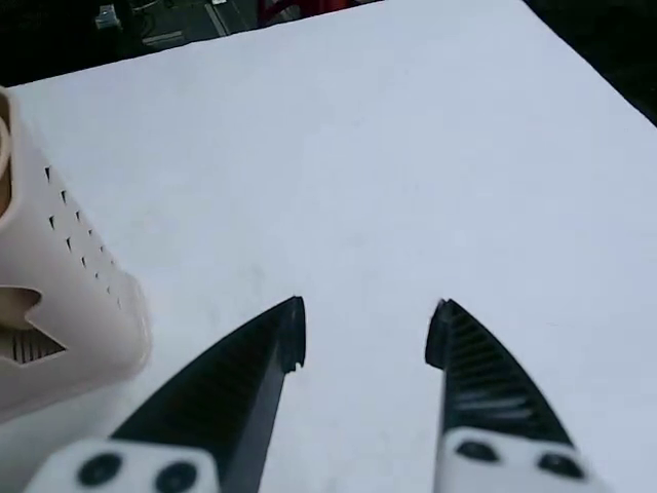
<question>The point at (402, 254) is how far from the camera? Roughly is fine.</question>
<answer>approximately 13in</answer>
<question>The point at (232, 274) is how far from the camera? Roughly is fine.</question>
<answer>approximately 12in</answer>
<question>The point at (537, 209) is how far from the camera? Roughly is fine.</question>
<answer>approximately 14in</answer>
